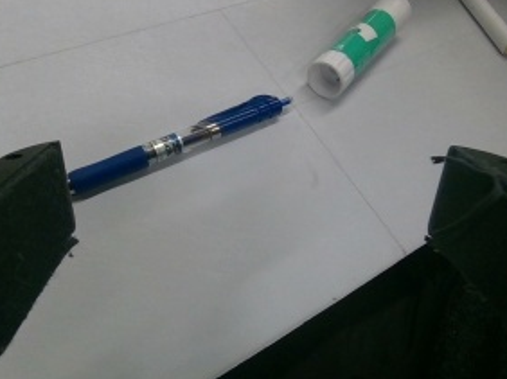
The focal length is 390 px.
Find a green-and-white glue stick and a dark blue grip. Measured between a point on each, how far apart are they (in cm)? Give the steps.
Green-and-white glue stick: pixel (340, 65), depth ≈ 22.8 cm
Dark blue grip: pixel (90, 176), depth ≈ 18.7 cm
Difference in the image plane ≈ 14.8 cm
Depth difference = 22.8 − 18.7 = 4.1 cm
Total distance = √(difference in the image plane² + depth difference²) = √(14.8² + 4.1²) = 15.4 cm
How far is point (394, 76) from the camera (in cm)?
26.6
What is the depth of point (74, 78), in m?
0.223
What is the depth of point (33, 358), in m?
0.157
